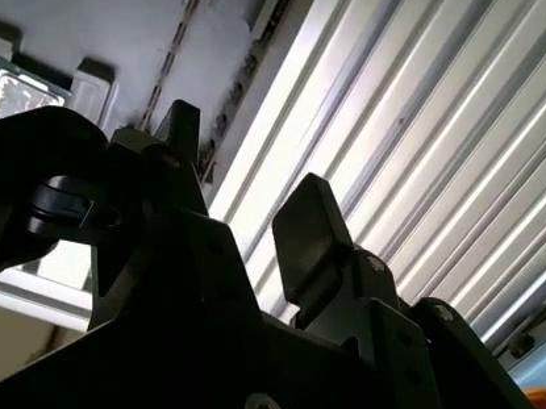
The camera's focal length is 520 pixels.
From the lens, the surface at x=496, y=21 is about 0.254 m away.
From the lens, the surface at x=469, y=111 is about 0.279 m away.
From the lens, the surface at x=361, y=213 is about 0.309 m away.
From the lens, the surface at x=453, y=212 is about 0.314 m away.
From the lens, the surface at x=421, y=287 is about 0.344 m away.
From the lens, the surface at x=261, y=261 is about 0.323 m away.
